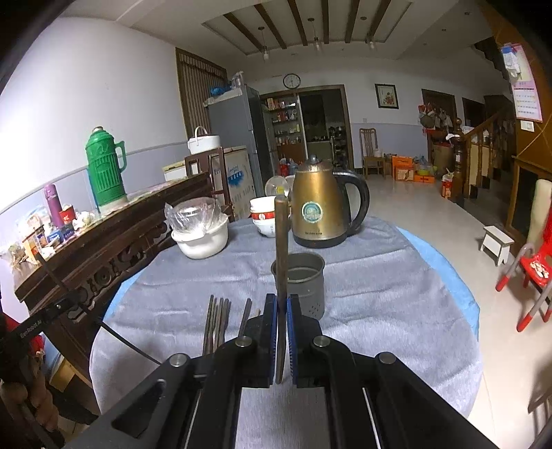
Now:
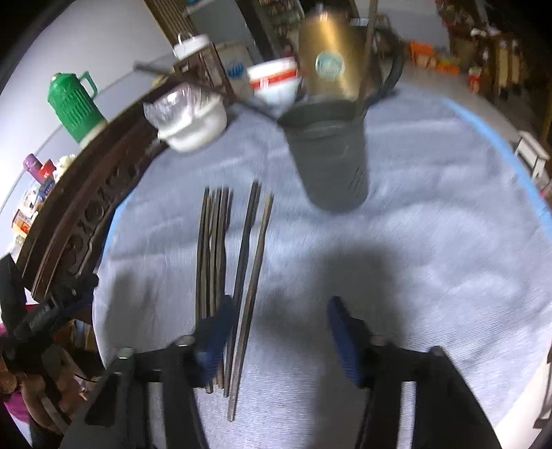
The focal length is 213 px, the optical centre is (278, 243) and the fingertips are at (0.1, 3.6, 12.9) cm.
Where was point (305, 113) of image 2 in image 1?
[291, 261]
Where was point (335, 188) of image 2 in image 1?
[302, 310]
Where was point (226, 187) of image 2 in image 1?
[226, 298]
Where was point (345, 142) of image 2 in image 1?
[311, 286]
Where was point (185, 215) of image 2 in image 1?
[191, 311]
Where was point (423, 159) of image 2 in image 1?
[368, 287]
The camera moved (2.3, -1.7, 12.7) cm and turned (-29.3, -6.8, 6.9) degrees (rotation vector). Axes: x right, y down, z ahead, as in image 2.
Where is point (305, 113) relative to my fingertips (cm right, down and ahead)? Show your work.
Same point in image 1: (291, 261)
Lens distortion: too large to triangulate
Depth ≈ 18.1 cm
Right of the camera ≈ 2.6 cm
Down from the camera ≈ -12.9 cm
From the fingertips = (right, down, depth) − fingertips = (2.6, -12.9, 18.1) − (0.1, 3.6, 12.9) = (2.5, -16.5, 5.2) cm
Between the fingers? no
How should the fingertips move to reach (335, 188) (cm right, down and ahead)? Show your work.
Same point in image 1: (302, 310)
Lens distortion: small
With the camera's turn undone = (302, 310) rotated by (29.3, 6.8, -6.9) degrees = (329, 194)
Shift in x = 329 − 335 = -6 px, too small to triangulate
Depth ≈ 18.7 cm
Right of the camera ≈ 5.2 cm
Down from the camera ≈ -5.1 cm
From the fingertips = (right, down, depth) − fingertips = (5.2, -5.1, 18.7) − (0.1, 3.6, 12.9) = (5.1, -8.7, 5.8) cm
Between the fingers? no
